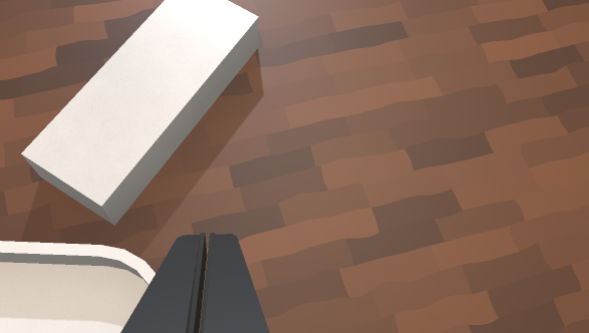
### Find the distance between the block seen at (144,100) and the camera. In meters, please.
0.232 m

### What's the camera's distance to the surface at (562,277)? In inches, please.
9.3 in

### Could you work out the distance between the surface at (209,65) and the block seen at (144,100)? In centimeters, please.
3.2 cm

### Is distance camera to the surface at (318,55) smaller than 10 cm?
no

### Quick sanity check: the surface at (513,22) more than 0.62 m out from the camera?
no

